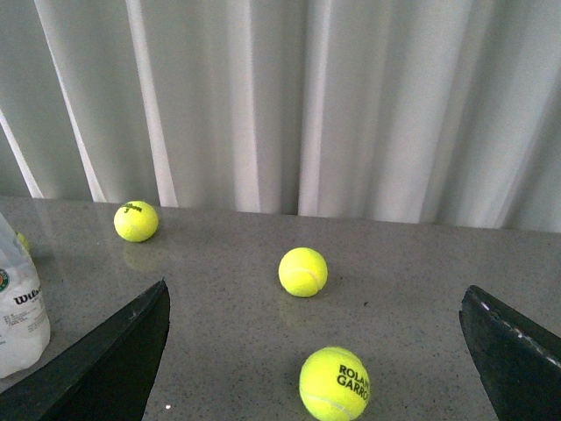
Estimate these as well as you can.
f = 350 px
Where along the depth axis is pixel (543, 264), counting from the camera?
About 56 cm

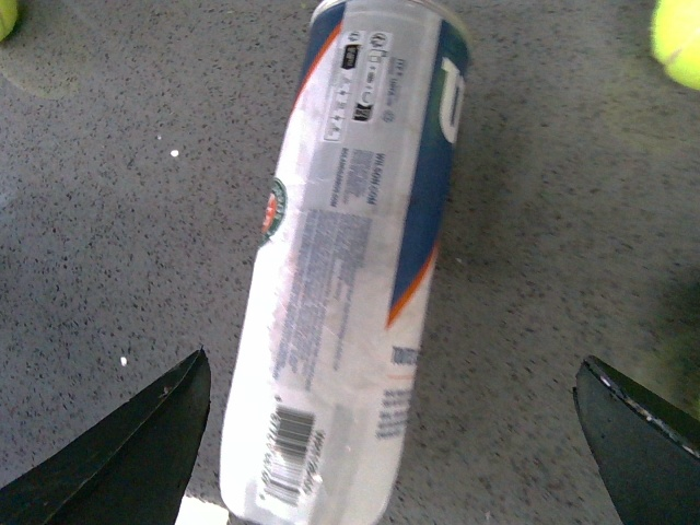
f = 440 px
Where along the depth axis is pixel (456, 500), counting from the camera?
About 19 cm

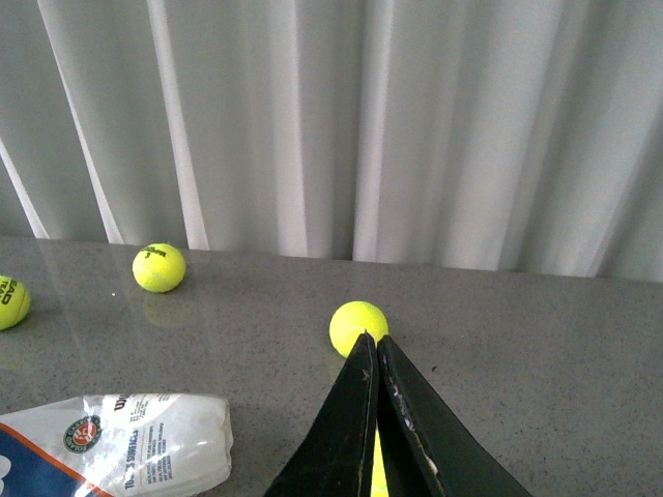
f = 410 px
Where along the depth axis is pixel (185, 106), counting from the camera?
About 55 cm

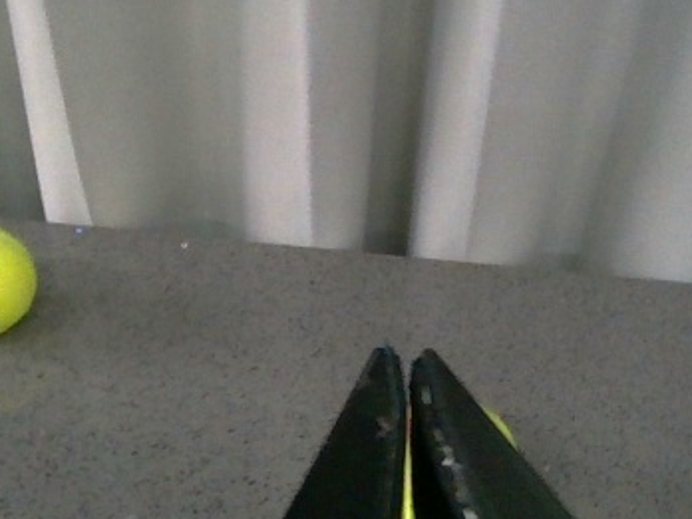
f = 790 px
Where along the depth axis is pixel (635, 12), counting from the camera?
About 48 cm

